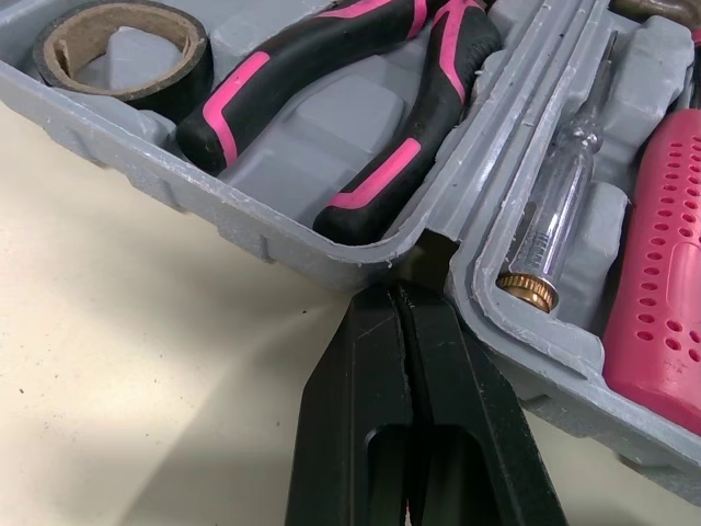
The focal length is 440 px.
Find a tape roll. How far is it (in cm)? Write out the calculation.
Location: (122, 43)
Opposite edges: (46, 27), (213, 75)
Size in the image = sqrt((213 - 46)^2 + (75 - 27)^2) = 174 px
True size ≈ 4.4 cm
Distance from the camera = focal length * true size / size in the image = 440 * 4.4 / 174 = 11.1 cm
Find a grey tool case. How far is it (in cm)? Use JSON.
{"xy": [175, 182], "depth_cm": 9.3}
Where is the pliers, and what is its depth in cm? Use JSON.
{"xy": [328, 66], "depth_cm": 12.5}
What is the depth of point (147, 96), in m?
0.10
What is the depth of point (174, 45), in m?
0.12
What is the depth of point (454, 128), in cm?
11.2
